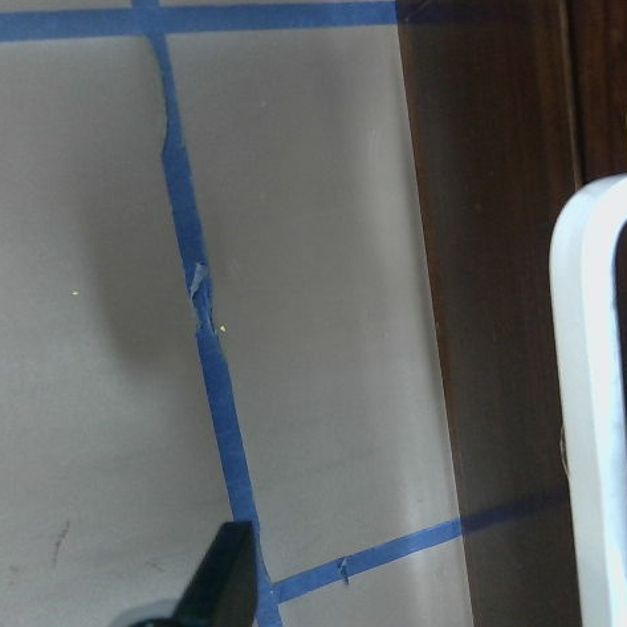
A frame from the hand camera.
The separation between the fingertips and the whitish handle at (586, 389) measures 6 centimetres.
